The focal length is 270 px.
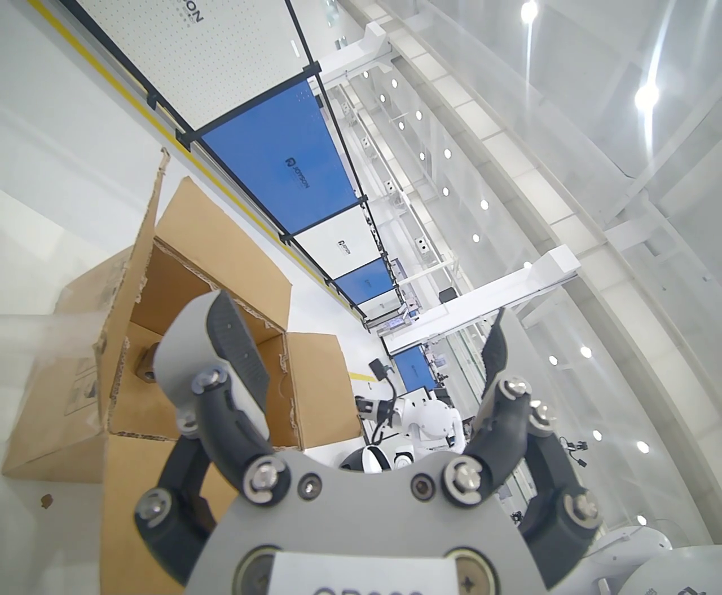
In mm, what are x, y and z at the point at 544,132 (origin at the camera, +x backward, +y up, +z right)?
(-7560, 4836, 5153)

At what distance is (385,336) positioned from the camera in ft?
27.237

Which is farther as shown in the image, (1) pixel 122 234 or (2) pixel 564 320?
(2) pixel 564 320

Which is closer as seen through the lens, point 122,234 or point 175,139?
point 122,234

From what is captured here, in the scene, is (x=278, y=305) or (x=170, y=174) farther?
(x=170, y=174)

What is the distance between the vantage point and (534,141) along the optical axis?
7.950 metres

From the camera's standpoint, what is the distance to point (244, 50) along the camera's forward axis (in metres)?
1.651

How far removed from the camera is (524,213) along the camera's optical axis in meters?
8.083

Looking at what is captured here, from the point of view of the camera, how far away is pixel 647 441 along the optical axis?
6598mm

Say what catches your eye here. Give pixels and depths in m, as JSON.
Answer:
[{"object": "open cardboard box", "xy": [219, 236], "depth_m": 0.424}]

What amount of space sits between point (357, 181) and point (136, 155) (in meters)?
2.016

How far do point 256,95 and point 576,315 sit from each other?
9321 mm

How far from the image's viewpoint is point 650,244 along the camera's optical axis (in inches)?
270.37

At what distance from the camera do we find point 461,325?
8013 mm

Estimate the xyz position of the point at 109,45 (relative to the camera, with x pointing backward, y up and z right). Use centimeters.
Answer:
(-136.5, 146.5, -150.1)

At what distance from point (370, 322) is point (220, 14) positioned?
5967mm

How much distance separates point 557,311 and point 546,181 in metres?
3.987

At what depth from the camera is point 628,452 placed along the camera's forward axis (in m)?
7.118
